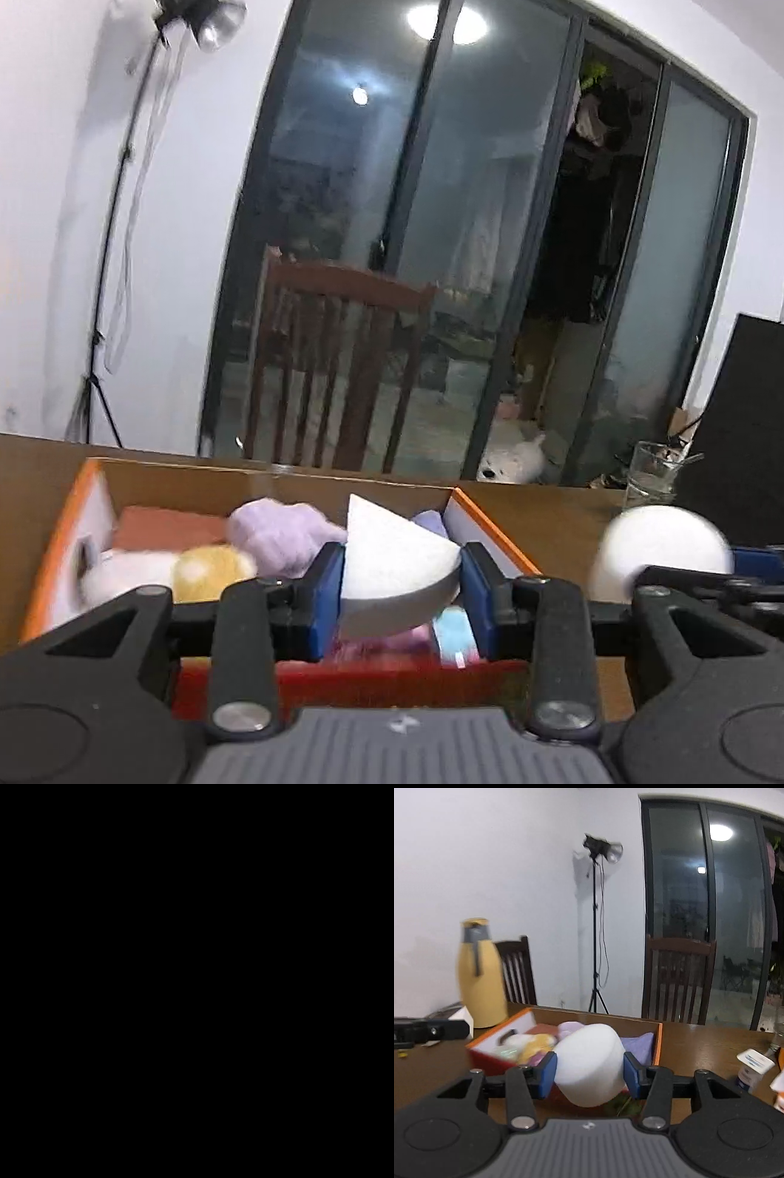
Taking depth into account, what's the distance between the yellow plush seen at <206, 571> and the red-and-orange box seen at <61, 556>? Around 0.094 m, point to point.
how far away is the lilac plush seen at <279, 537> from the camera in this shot Its depth is about 0.387 m.
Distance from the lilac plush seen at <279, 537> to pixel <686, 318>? I'd say 2.771 m.
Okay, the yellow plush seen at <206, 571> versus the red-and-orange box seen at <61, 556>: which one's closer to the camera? The red-and-orange box is in front.
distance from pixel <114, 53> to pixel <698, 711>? It's about 2.039 m.
